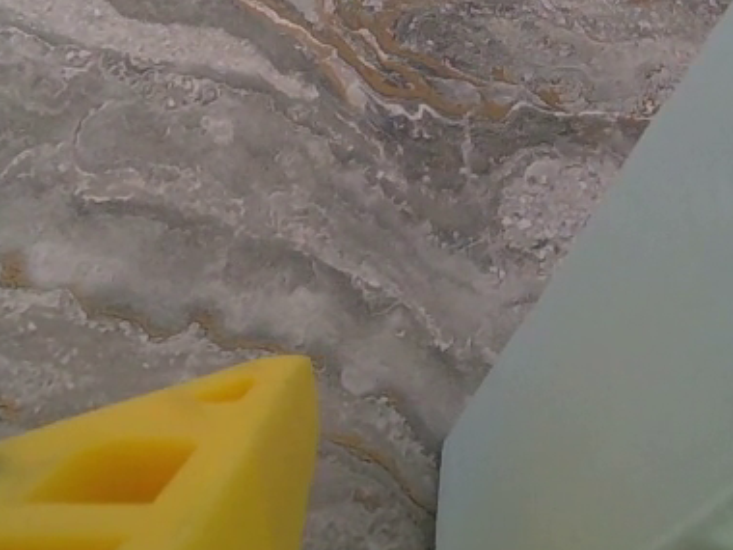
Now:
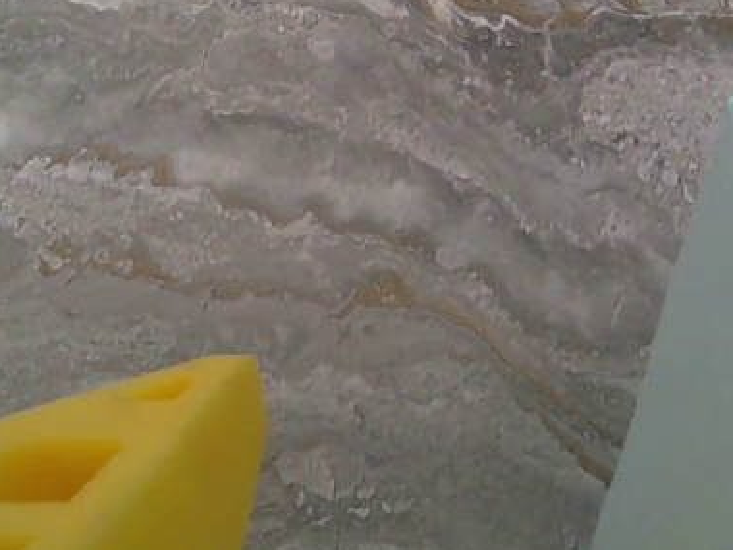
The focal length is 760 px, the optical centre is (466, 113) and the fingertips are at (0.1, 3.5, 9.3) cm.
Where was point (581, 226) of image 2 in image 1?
[500, 343]
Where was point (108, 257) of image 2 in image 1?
out of view
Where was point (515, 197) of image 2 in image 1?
[430, 309]
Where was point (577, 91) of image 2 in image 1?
[497, 192]
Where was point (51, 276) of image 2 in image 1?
out of view
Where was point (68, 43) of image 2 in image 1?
out of view
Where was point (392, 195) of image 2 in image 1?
[293, 305]
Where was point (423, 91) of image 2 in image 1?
[332, 184]
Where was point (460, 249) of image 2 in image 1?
[368, 370]
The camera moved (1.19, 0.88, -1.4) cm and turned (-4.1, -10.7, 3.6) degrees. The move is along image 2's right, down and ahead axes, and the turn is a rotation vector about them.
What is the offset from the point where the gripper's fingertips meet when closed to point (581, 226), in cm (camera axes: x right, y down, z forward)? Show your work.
Match in image 1: (500, 343)
Lens distortion: small
Corrected for the turn = (500, 343) rotated by (4.1, 10.7, -3.6) degrees = (656, 283)
Parallax in x = 656 - 581 = 75 px
Pixels from centre = 656 - 466 = 190 px
Depth = (focal length * move right - pixels from centre * move ahead) / parallax = (760 * 1.19 - 190 * (-1.4)) / 75 = (904.4 - (-266)) / 75 = 1170.4 / 75 = 15.6 cm
Right of the camera = (x - centre x) * depth / focal length = (581 - 466) * 15.6 / 760 = 2.4 cm
Down from the camera = (y - centre y) * depth / focal length = (226 - 113) * 15.6 / 760 = 2.3 cm
From the fingertips = (right, down, depth) - fingertips = (2.4, 2.3, 15.6) - (0.1, 3.5, 9.3) = (2.3, -1.2, 6.3) cm
Between the fingers? no
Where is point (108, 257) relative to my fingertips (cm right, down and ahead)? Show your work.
Match in image 1: out of view, so can't triangulate
Depth ~ 14.4 cm
Right of the camera = (x - centre x) * depth / focal length = (108 - 466) * 14.4 / 760 = -6.8 cm
Down from the camera = (y - centre y) * depth / focal length = (257 - 113) * 14.4 / 760 = 2.7 cm
From the fingertips = (right, down, depth) - fingertips = (-6.8, 2.7, 14.4) - (0.1, 3.5, 9.3) = (-6.9, -0.8, 5.1) cm
Between the fingers? no
